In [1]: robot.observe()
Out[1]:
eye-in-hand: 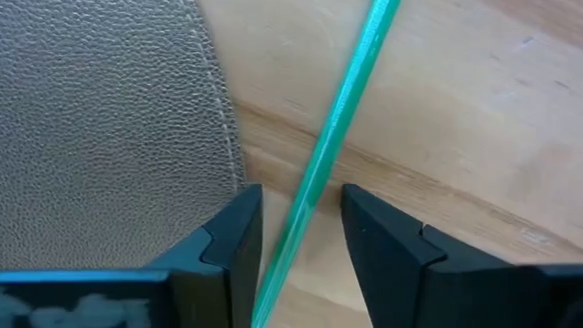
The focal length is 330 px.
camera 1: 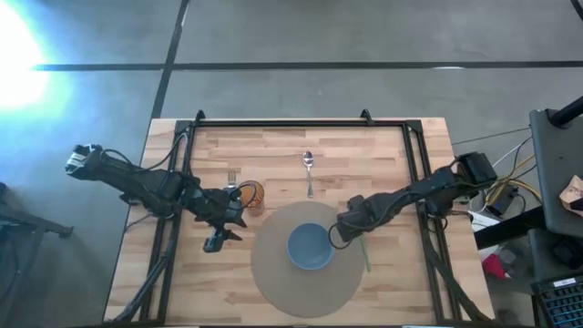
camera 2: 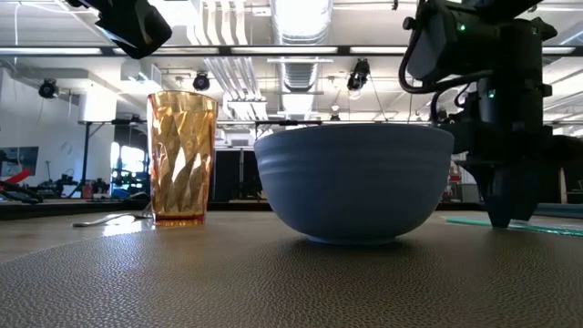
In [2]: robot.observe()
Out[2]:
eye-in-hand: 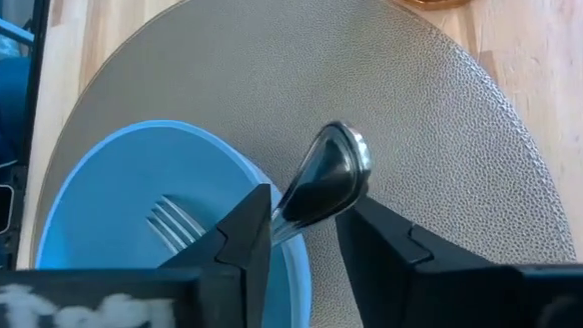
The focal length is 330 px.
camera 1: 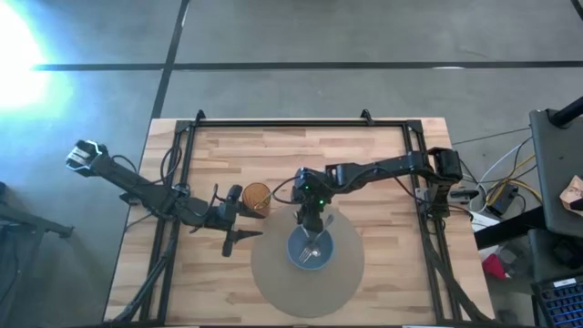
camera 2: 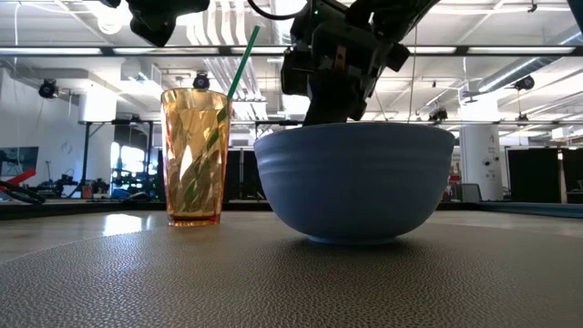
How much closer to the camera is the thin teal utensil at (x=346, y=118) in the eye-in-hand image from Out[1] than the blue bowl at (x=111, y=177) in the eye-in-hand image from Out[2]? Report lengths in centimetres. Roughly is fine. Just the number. 8
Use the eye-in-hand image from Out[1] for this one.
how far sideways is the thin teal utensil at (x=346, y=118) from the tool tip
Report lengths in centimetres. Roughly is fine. right: 1
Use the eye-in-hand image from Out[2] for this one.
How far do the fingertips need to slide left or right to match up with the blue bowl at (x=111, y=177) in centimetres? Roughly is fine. left: 10
